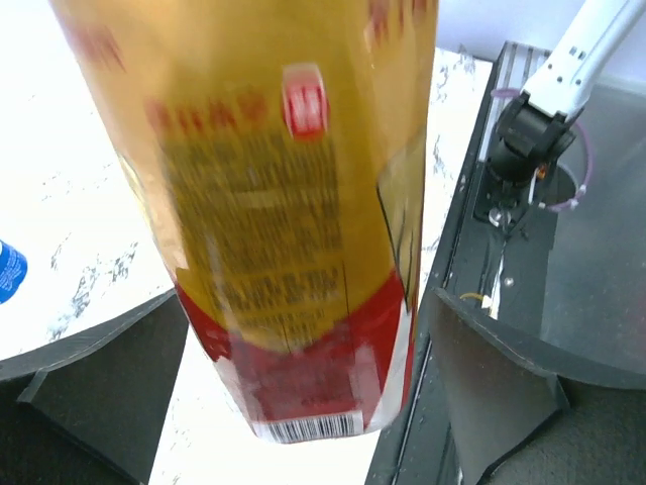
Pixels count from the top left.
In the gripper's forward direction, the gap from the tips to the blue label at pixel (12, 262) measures 15.2 centimeters.
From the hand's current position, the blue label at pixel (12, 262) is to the left.
